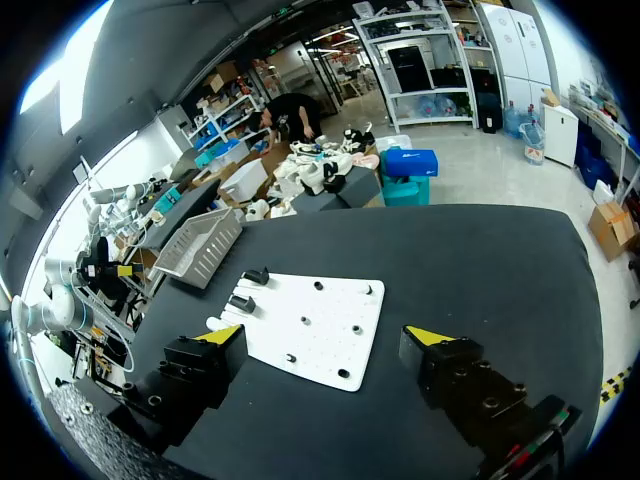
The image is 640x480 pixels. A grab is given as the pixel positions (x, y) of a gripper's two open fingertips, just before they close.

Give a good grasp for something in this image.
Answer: [[230, 307], [263, 308]]

